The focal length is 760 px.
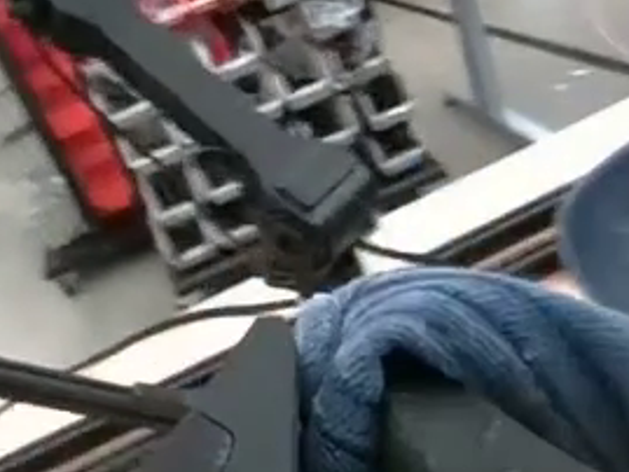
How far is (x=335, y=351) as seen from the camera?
91mm

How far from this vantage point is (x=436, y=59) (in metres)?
3.348

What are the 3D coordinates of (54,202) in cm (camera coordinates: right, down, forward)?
(-93.3, -12.2, 261.7)

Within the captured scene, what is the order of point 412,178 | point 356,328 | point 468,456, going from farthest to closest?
point 412,178, point 356,328, point 468,456

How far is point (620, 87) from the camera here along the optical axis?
2631mm

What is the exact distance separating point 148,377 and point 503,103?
2410 mm

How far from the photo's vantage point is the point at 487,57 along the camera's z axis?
260.2cm

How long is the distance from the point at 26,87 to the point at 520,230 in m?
2.046

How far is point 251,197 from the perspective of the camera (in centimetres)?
53.1

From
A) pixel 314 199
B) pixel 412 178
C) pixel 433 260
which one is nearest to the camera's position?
pixel 314 199

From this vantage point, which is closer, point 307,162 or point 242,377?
point 242,377

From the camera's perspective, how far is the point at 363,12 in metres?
2.124

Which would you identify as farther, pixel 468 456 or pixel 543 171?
pixel 543 171

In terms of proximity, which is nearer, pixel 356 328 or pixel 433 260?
pixel 356 328

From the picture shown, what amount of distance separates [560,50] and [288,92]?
1.406 m

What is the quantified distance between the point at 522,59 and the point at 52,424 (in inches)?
111.72

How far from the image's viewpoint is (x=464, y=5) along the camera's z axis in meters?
2.483

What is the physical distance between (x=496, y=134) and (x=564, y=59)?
0.632 m

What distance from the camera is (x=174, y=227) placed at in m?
2.233

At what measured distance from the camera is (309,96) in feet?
7.089

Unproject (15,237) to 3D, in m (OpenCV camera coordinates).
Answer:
(-1.304, 0.005, 3.159)

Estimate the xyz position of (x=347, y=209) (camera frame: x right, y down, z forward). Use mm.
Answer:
(21, -19, 526)

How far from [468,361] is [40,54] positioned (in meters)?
2.394
